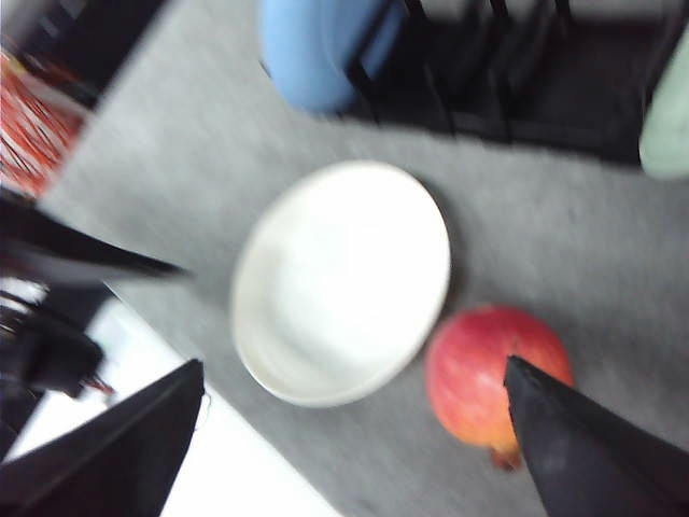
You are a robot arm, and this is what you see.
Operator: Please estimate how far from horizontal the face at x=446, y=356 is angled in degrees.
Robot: approximately 24°
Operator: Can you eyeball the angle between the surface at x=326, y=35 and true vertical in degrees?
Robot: approximately 14°
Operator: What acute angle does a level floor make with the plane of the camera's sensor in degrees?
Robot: approximately 40°
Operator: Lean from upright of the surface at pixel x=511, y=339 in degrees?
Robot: approximately 63°
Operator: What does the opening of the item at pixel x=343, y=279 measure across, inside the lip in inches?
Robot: approximately 7.5 in
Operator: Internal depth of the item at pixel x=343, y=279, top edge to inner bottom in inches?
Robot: approximately 0.8 in
